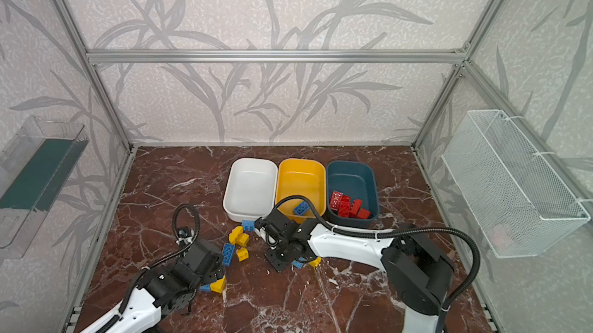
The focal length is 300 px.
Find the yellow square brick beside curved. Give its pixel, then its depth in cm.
(242, 239), 94.5 cm
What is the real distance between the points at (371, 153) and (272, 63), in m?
0.53
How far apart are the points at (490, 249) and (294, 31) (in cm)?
78.9
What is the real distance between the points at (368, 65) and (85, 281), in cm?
112.0
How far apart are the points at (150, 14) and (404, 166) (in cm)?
101.3
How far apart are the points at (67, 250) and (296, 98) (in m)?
0.89
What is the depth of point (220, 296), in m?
0.85
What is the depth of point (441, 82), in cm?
106.0
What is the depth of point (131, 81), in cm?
104.5
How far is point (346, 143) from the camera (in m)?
1.25
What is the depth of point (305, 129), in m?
1.22
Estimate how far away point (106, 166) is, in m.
1.13
